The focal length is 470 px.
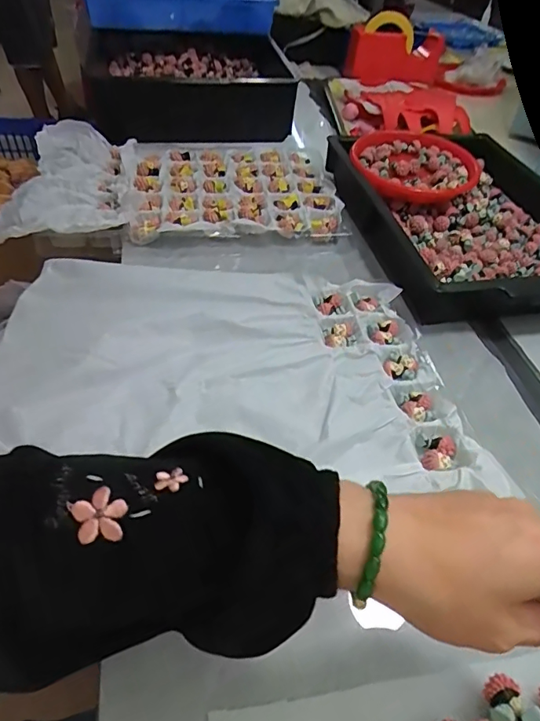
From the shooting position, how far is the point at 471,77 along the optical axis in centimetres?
113.1

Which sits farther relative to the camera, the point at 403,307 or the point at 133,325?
the point at 403,307

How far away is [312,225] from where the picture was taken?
2.054 ft

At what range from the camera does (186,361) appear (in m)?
0.42

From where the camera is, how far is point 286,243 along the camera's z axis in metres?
0.62

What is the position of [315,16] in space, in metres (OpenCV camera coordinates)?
(0.106, -0.805, 1.109)

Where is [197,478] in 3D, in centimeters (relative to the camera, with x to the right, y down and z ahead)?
(-3.3, 5.4, 21.7)

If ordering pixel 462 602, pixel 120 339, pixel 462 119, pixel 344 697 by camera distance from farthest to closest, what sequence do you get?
1. pixel 462 119
2. pixel 120 339
3. pixel 344 697
4. pixel 462 602

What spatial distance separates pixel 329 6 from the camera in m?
1.15

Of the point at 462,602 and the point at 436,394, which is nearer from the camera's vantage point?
the point at 462,602

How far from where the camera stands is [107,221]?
22.47 inches

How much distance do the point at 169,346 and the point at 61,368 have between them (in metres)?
0.09

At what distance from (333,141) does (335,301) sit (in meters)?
0.36

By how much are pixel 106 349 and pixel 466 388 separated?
1.129 ft

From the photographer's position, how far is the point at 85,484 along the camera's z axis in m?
0.22

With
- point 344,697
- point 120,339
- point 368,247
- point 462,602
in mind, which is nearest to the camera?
point 462,602

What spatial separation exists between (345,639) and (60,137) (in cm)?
73.5

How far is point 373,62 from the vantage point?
3.595 feet

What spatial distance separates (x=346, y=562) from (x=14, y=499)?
15.1cm

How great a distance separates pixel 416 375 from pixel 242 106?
0.58m

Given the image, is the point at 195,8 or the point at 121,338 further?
the point at 195,8

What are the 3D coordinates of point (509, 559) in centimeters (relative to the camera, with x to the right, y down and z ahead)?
(9.4, 7.8, 18.6)

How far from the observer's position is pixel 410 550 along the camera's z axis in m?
0.19
